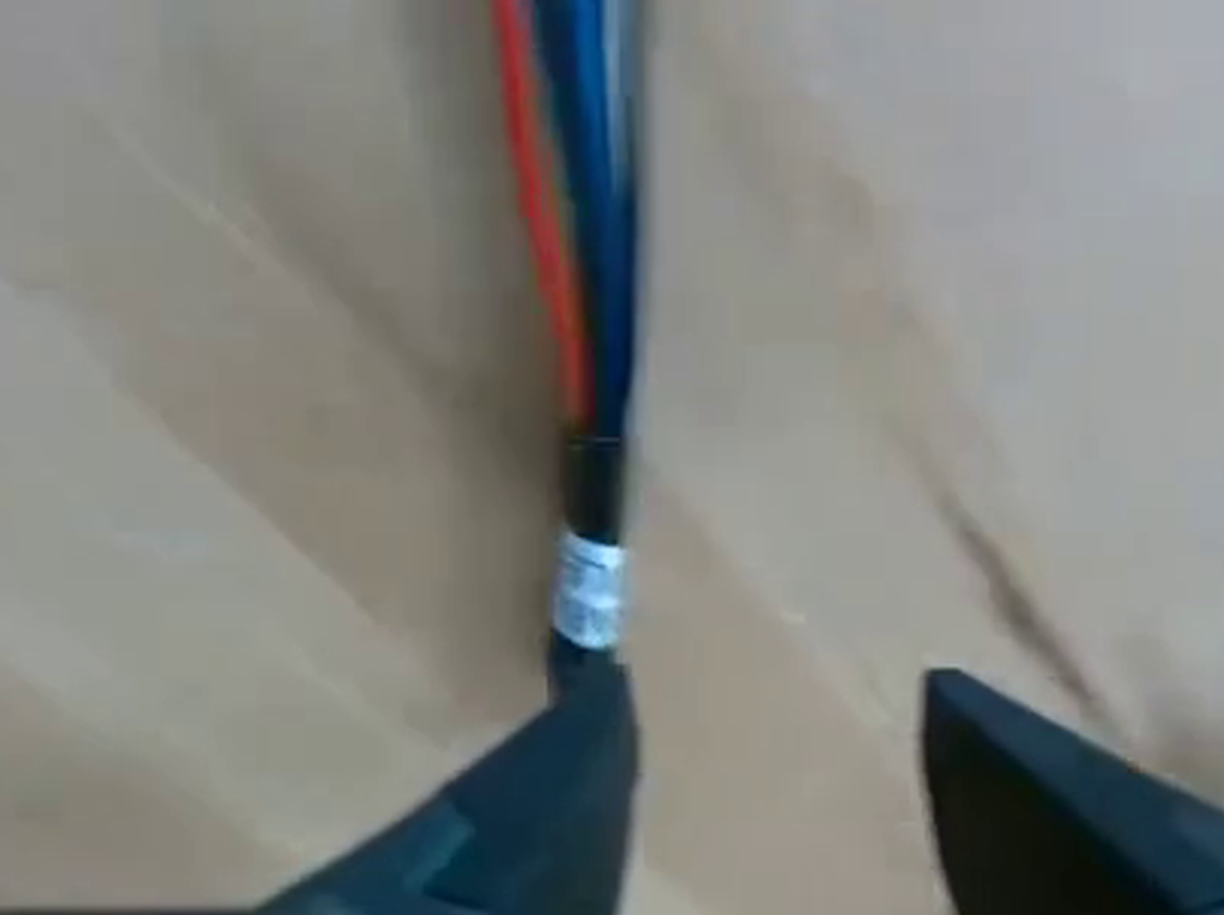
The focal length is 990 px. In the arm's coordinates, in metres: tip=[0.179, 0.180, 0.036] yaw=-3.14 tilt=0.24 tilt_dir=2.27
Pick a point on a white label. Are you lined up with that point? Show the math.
White label: pixel (593, 575)
Where the gripper would land: (715, 515)
Gap right in the image: about -0.019 m
Gap up in the image: about -0.006 m
Image right, in the arm's axes = (cos(yaw), sin(yaw)) = (cos(-3.14), sin(-3.14)) = (-1.000, -0.002)
Image up, in the arm's axes = (-sin(yaw), cos(yaw)) = (0.002, -1.000)
Move = gap right * image right + gap up * image up = -0.019 * (-1.000, -0.002) + (-0.006) * (0.002, -1.000) = (0.019, 0.006) m
New position = tip + move = (0.179, 0.180) + (0.019, 0.006) = (0.198, 0.186) m
Length of the move = sqrt(0.019^2 + 0.006^2) = 0.01992 m
Lined up (within 0.02 m)? 0.01992 < 0.02, so yes
